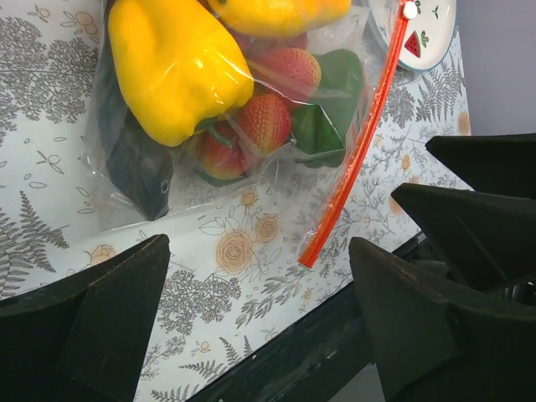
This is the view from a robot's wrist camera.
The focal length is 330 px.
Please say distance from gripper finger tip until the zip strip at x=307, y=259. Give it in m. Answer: 0.128 m
